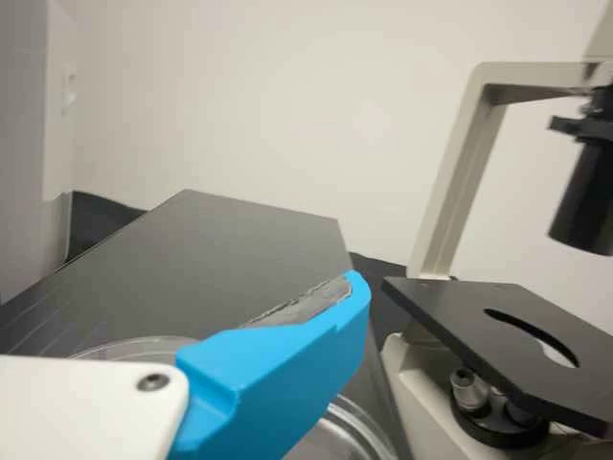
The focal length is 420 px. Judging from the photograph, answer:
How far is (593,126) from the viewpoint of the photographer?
26.2cm

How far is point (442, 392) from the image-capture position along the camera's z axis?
38.1 centimetres

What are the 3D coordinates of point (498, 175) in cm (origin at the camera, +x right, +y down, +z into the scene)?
(46.7, -13.0, 102.6)

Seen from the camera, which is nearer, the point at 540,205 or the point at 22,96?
the point at 22,96

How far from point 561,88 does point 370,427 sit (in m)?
0.29

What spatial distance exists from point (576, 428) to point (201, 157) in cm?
96.5

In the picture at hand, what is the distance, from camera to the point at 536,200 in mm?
1032

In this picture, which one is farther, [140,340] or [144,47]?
[144,47]

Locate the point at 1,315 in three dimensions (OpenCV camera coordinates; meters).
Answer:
(-0.183, 0.052, 0.253)

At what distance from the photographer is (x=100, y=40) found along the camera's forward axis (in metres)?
1.01

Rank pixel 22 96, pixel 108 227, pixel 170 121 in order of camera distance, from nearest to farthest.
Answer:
pixel 22 96 → pixel 108 227 → pixel 170 121

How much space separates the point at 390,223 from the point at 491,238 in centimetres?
26.0

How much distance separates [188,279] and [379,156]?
0.76 m

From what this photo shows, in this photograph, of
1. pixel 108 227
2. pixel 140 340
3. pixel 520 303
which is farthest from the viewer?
pixel 108 227

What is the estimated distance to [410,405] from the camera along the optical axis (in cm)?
38.3

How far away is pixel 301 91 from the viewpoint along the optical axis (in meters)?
1.00

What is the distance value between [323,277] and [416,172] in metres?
0.68

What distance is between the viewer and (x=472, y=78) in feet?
1.32

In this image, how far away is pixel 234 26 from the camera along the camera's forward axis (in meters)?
0.97

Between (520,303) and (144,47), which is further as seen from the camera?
(144,47)

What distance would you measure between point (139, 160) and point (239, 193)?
0.27 metres

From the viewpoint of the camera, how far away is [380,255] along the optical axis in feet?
3.57

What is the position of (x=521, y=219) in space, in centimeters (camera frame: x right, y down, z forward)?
(53.4, -2.3, 104.8)
